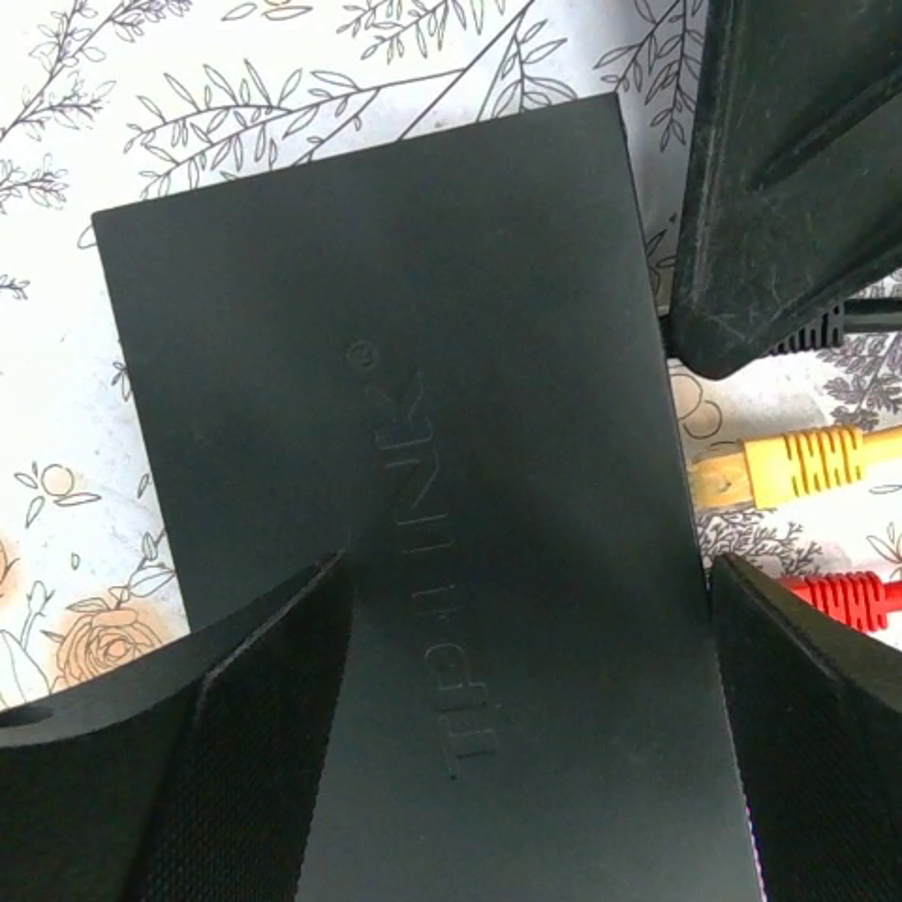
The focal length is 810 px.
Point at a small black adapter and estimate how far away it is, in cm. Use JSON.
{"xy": [384, 301], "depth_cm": 14.6}
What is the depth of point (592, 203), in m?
0.14
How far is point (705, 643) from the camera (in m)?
0.15
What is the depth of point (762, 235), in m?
0.13
